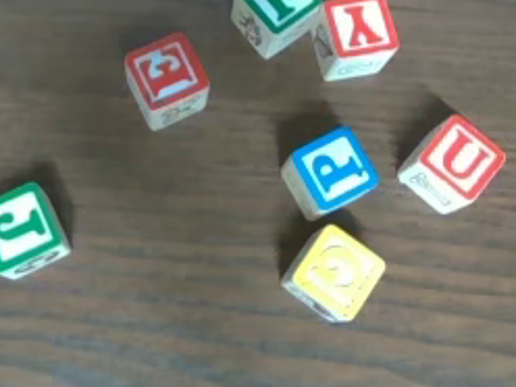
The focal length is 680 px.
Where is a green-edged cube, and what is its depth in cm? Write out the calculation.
Location: (15, 221)
Edge pixels: (3, 196), (38, 270)
Span in the image = √((38 − 3)² + (270 − 196)²) = 82 px
Real span ≈ 3.5 cm
Distance = focal length × real span / span in the image = 680 × 3.5 / 82 = 29.0 cm
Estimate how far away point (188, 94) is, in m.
0.303
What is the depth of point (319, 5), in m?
0.317
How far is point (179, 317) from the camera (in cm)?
30.5
